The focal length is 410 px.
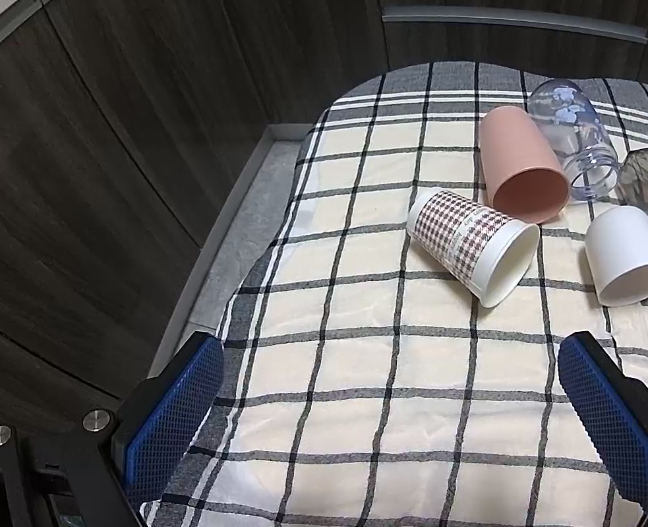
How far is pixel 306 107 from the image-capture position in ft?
3.491

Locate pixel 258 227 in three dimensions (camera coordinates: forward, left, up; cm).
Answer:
(108.5, 17.8, 9.5)

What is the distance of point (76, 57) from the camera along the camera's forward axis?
0.520m

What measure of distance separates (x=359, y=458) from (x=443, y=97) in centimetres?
42.1

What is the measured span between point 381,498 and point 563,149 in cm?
33.6

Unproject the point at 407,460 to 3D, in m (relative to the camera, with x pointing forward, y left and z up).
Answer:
(0.267, -0.055, -0.145)

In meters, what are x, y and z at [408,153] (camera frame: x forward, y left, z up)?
(0.427, -0.092, 0.121)

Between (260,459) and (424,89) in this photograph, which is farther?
(424,89)

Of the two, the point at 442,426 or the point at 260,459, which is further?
the point at 260,459

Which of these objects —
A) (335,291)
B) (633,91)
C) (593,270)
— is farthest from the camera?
(633,91)

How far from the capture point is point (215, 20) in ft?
2.699

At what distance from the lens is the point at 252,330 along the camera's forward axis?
0.357 meters

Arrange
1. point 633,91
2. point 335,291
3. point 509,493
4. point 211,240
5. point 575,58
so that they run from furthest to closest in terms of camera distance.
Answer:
point 211,240
point 575,58
point 633,91
point 335,291
point 509,493

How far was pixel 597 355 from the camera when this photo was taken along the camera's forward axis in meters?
0.082

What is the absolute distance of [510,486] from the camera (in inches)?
9.24

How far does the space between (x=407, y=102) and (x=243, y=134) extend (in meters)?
0.680

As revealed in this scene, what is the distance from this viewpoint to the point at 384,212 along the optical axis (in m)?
0.390

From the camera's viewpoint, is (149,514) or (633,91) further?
(633,91)

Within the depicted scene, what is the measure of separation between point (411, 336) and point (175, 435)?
0.846 ft

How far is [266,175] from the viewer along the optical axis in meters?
1.185

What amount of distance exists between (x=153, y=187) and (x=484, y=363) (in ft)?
2.357

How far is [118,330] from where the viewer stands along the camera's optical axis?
729 millimetres

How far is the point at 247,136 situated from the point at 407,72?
659mm
